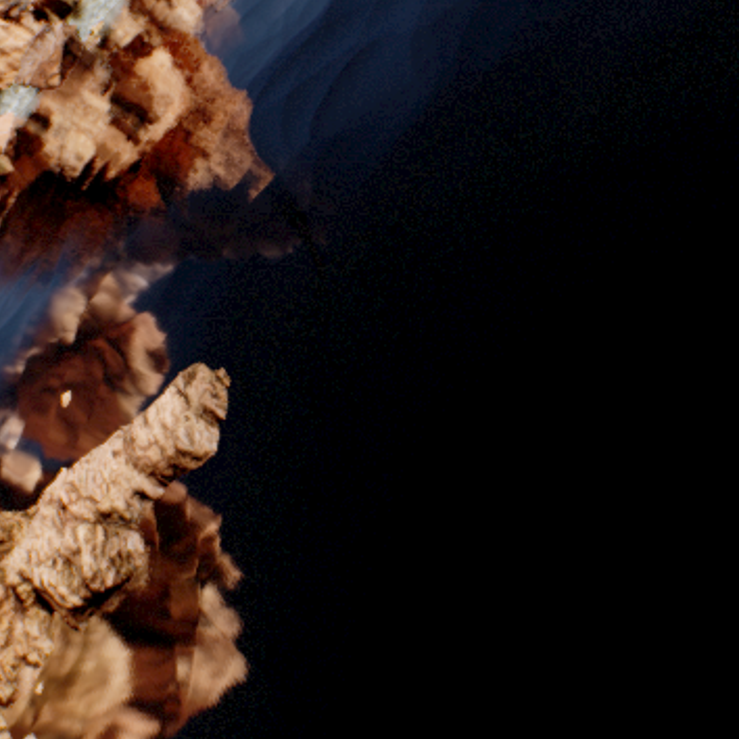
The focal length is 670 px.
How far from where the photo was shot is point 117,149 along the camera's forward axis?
24.0 meters

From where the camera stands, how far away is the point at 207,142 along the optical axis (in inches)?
748

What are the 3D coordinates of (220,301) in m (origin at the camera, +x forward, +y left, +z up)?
(14.72, 3.32, 1.58)

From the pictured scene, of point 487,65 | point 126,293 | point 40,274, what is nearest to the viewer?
point 487,65

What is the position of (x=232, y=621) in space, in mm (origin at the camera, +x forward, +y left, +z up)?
(10491, 2078, -3737)

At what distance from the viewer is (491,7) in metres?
13.0

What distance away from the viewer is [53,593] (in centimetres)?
1264

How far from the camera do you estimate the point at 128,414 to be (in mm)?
15097

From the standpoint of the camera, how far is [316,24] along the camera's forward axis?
17.9 m

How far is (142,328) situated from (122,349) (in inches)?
31.6

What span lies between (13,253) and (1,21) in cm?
2252

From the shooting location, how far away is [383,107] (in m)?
13.9

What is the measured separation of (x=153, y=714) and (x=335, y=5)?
17.0m

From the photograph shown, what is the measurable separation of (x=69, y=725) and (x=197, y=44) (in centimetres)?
2157

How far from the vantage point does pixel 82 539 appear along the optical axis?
1260 cm

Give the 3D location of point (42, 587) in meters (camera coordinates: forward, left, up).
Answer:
(12.80, 6.10, -3.98)

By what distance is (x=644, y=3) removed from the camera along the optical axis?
1041 cm

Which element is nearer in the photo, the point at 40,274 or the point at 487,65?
the point at 487,65

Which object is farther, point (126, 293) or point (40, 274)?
point (40, 274)

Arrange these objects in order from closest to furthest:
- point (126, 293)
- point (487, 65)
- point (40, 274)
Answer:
point (487, 65) → point (126, 293) → point (40, 274)

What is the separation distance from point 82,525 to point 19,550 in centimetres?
212

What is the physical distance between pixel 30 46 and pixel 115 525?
105 feet
